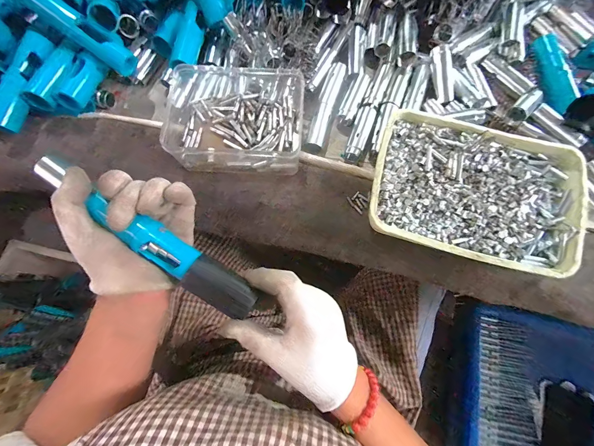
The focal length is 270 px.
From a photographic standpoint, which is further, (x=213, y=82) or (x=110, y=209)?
(x=213, y=82)

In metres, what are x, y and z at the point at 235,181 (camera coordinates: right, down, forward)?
(-0.072, -0.049, 0.318)

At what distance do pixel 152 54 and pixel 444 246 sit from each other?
0.443m

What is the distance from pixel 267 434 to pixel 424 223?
0.777 ft

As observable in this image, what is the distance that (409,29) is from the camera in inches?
13.85

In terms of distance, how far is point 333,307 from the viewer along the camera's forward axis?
0.255m

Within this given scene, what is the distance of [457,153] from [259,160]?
0.212 metres

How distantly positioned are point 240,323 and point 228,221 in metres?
0.138

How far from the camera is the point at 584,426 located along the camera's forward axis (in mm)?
542

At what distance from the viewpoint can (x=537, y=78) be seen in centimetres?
37.5

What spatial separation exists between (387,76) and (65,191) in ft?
1.254

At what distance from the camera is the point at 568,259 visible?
26.1 centimetres

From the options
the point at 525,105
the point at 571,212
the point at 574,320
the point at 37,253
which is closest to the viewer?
the point at 571,212

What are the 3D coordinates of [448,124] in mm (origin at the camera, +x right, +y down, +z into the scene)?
(164, -106, 292)

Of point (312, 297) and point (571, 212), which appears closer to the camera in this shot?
point (312, 297)

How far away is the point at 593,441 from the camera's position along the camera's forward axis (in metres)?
0.521

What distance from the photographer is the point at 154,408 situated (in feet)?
0.742

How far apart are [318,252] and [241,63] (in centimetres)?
26.9

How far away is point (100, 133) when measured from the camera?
0.334 meters

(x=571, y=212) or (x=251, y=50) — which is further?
(x=251, y=50)

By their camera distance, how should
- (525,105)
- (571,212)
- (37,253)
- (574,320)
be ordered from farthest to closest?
(37,253) → (525,105) → (574,320) → (571,212)

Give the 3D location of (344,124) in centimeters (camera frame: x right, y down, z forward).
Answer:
(6.2, -13.0, 35.6)

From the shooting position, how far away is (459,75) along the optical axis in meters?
0.364
